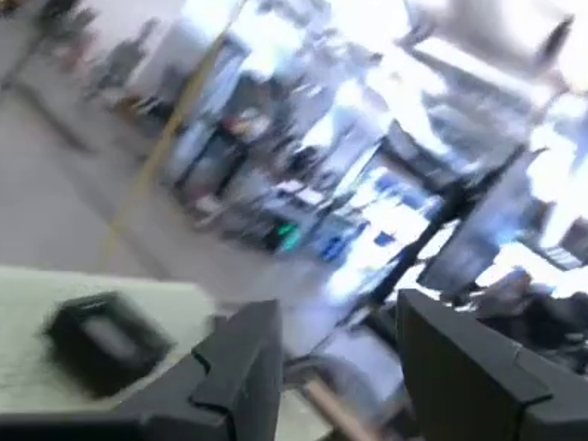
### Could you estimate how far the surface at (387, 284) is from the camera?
Roughly 141cm.

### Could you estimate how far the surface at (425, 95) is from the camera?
Roughly 406cm.

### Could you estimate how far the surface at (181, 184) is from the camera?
Roughly 438cm.

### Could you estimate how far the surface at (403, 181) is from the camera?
Roughly 429cm.

